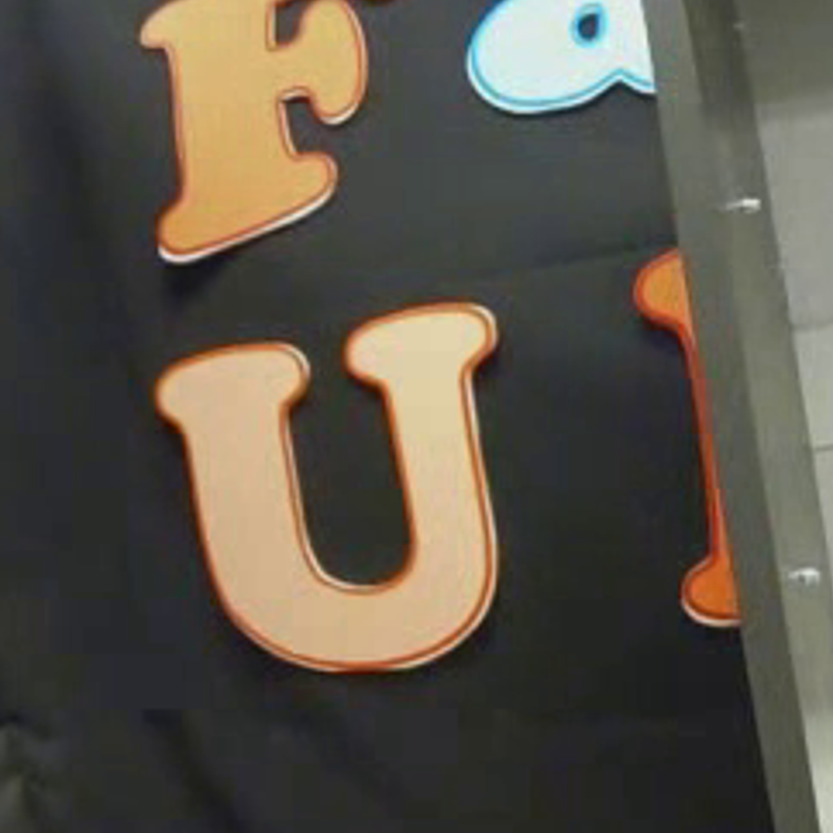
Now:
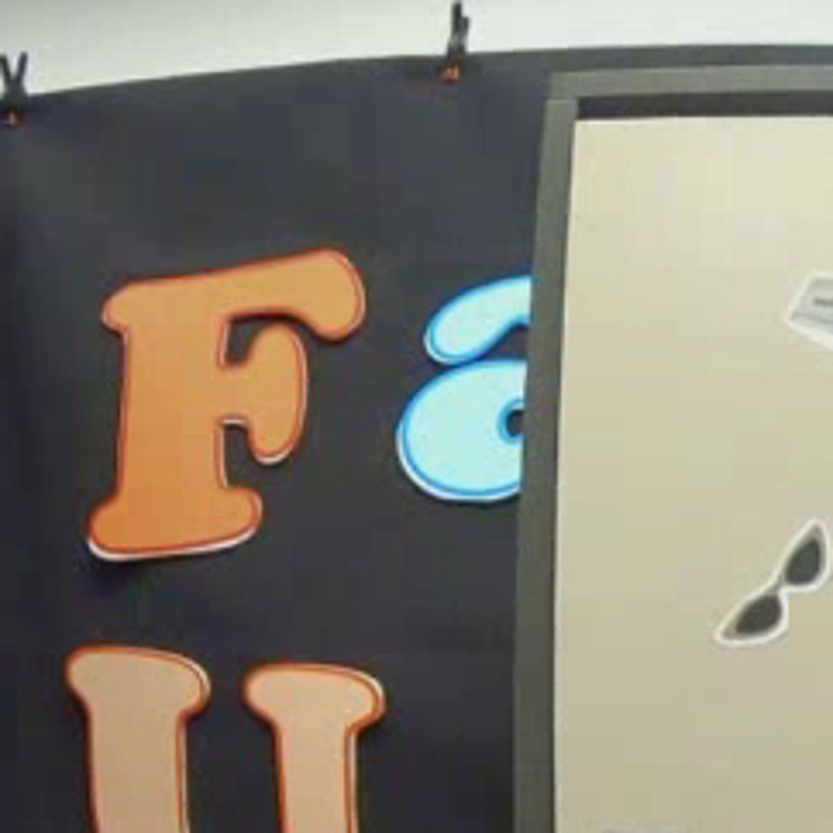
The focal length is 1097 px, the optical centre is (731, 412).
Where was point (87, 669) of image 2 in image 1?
[176, 388]
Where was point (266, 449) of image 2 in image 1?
[332, 111]
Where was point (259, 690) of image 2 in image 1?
[361, 353]
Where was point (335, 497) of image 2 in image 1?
[411, 142]
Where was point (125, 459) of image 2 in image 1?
[185, 162]
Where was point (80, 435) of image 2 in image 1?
[135, 153]
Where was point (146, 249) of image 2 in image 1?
out of view
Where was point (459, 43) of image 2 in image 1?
out of view
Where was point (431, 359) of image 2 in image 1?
out of view
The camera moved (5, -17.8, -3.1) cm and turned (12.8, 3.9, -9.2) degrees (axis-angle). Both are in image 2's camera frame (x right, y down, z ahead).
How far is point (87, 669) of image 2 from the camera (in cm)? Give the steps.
Same point in image 1: (176, 388)
Lens distortion: too large to triangulate
Depth by eye ≈ 83.1 cm
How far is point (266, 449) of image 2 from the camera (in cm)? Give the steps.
Same point in image 1: (332, 111)
Lens distortion: too large to triangulate
Depth by eye ≈ 90.0 cm
